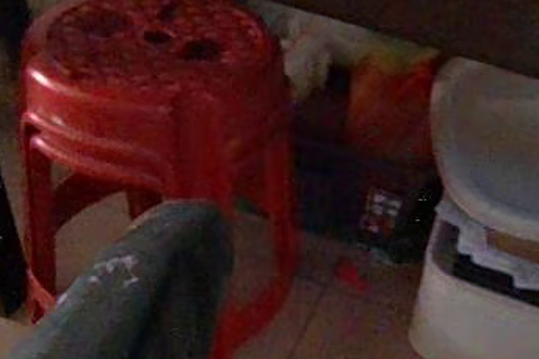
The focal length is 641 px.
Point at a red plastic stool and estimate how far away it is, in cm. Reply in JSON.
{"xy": [152, 108], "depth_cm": 64.7}
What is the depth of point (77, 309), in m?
0.07
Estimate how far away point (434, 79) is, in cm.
90.9
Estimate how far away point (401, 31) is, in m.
0.45
